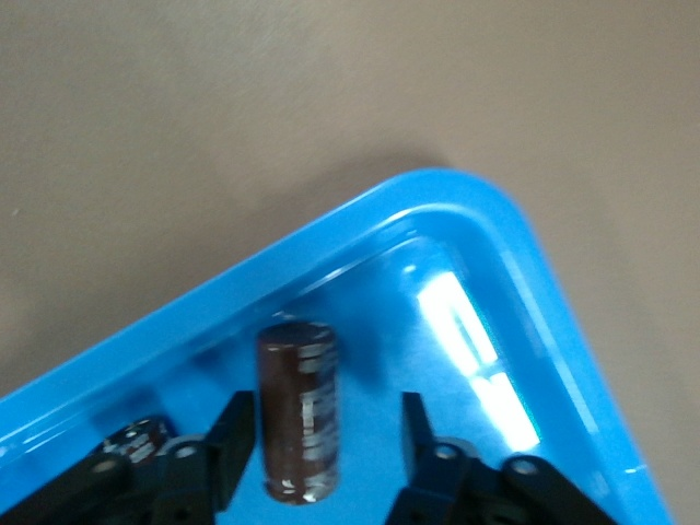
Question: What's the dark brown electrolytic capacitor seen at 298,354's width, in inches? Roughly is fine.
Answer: 1

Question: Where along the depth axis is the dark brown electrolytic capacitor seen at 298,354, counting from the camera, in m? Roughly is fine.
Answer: 0.14

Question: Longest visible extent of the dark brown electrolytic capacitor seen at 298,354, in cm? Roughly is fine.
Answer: 6

